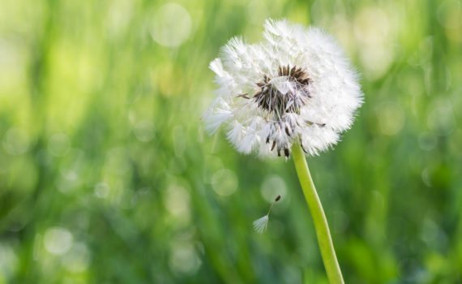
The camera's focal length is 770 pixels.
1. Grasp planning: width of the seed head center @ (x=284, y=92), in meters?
0.016m.
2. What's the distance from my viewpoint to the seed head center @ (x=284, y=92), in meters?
0.209m.
